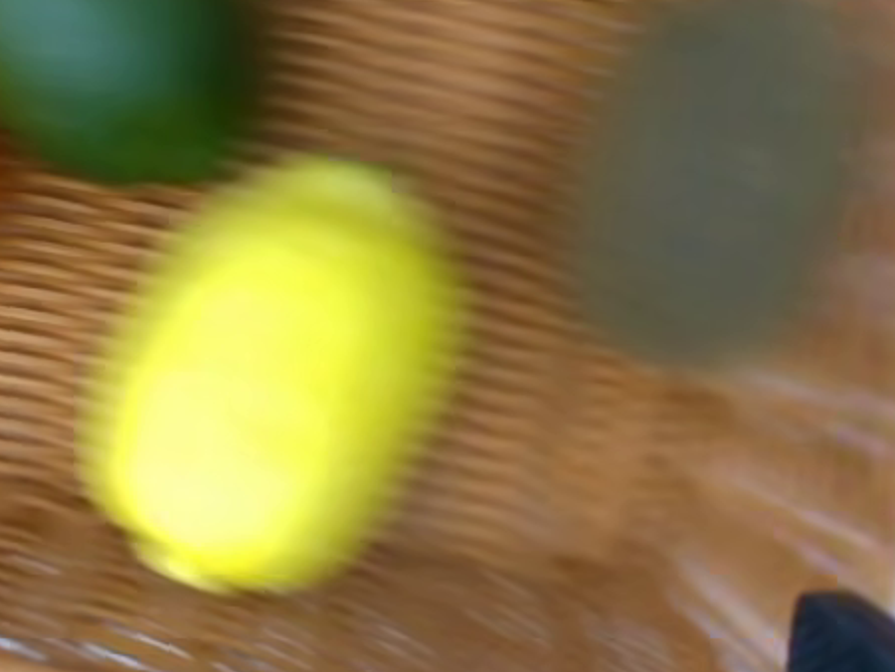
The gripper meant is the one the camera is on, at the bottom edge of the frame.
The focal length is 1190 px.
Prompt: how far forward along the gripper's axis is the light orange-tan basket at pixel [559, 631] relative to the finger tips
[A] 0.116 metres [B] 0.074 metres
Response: A

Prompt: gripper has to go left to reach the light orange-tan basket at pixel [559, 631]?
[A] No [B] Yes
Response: A

